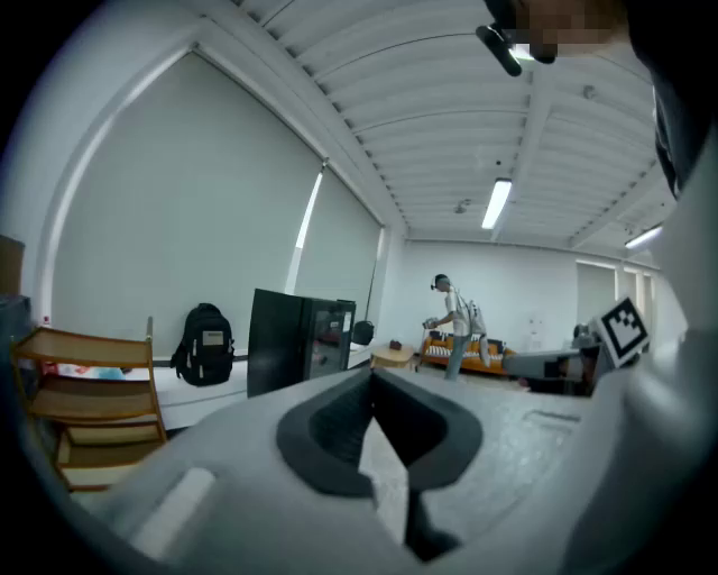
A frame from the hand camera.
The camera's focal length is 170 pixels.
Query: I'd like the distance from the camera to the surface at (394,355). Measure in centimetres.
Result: 193 centimetres.
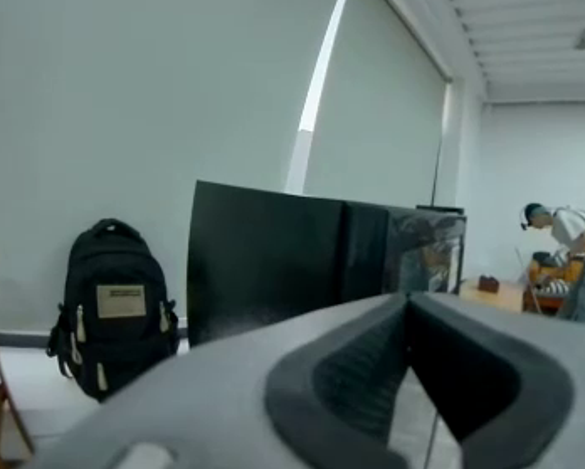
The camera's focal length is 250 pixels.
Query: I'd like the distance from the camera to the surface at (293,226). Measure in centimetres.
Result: 27 centimetres.
